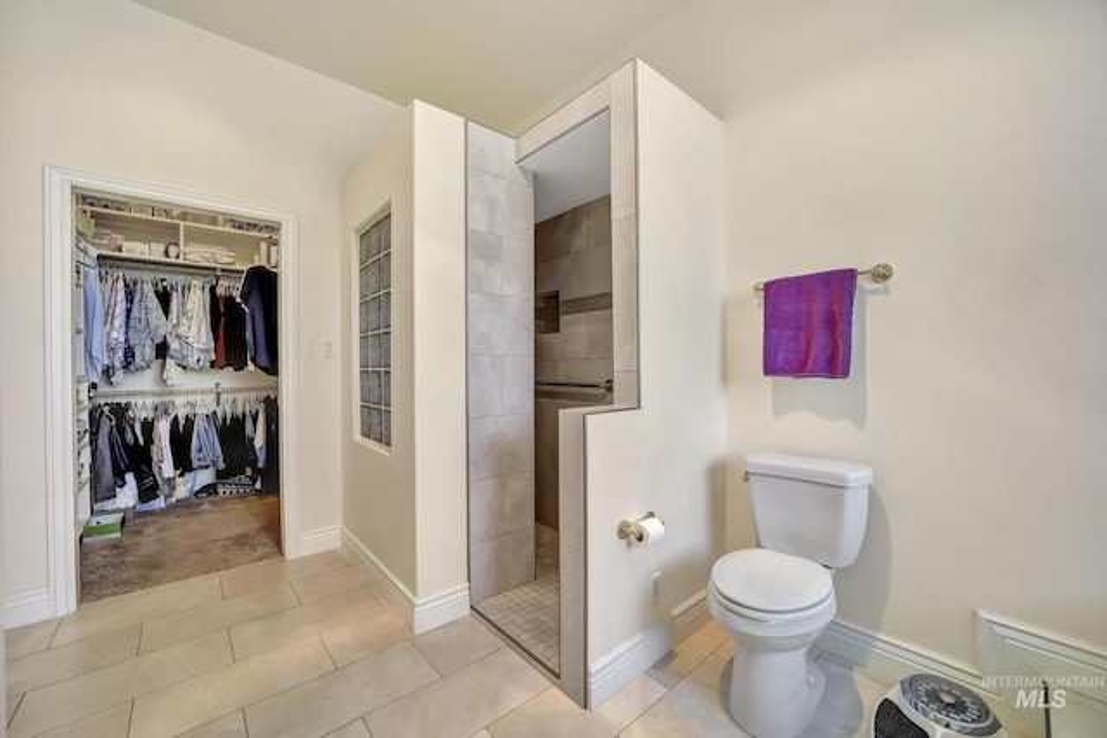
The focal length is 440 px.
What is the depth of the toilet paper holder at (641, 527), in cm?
155.5
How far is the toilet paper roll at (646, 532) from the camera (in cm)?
154.2
